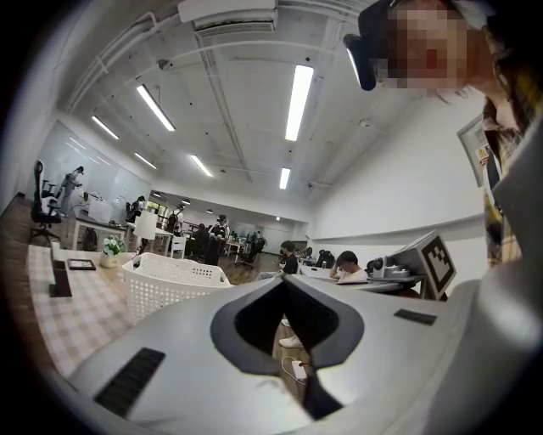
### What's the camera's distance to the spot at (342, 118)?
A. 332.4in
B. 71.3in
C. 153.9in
B

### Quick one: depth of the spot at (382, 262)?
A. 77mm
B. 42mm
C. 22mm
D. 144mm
D

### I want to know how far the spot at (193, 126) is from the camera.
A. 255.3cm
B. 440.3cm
A

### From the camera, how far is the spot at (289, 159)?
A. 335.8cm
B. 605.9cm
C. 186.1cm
A

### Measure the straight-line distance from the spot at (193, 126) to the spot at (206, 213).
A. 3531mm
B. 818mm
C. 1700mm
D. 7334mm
A

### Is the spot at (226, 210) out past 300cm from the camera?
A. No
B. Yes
B

